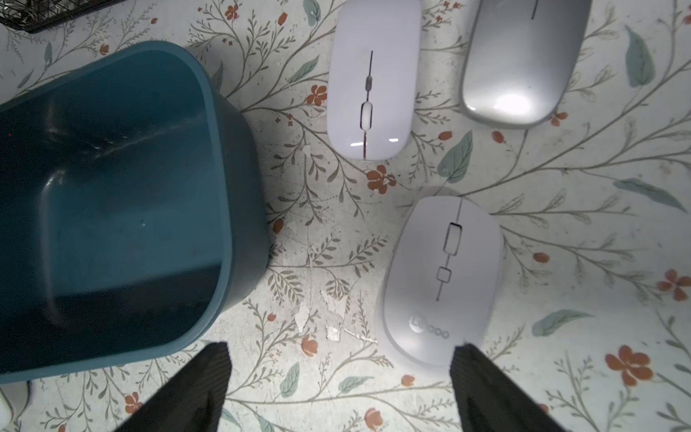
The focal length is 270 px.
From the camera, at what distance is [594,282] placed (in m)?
0.159

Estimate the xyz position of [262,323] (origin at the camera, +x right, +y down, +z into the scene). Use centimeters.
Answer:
(-6.1, 7.2, 20.3)

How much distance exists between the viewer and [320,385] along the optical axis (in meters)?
0.191

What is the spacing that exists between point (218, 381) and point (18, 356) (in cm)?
19.6

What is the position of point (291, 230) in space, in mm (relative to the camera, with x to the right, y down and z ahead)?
(-40, 9, 202)

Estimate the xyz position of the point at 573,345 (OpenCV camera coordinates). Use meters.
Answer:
(0.130, 0.068, 0.161)

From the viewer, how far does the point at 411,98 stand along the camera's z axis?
0.168 m

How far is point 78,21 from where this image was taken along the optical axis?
0.873ft

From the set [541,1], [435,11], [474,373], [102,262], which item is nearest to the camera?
[474,373]

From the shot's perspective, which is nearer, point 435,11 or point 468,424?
point 468,424

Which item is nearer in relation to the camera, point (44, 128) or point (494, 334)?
point (494, 334)

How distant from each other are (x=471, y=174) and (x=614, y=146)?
0.258 ft

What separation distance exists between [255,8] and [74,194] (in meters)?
0.223

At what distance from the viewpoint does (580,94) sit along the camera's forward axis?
0.540 feet

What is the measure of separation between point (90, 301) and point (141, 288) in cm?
5.3

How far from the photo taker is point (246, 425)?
201 millimetres

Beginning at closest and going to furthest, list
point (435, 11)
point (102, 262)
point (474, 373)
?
1. point (474, 373)
2. point (435, 11)
3. point (102, 262)

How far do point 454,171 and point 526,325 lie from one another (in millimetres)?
95

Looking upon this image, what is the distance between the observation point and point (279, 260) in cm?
20.3

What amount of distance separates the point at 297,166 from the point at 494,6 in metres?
0.155

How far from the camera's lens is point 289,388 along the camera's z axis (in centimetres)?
19.6

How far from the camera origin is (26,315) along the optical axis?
230 millimetres

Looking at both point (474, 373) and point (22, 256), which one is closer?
point (474, 373)
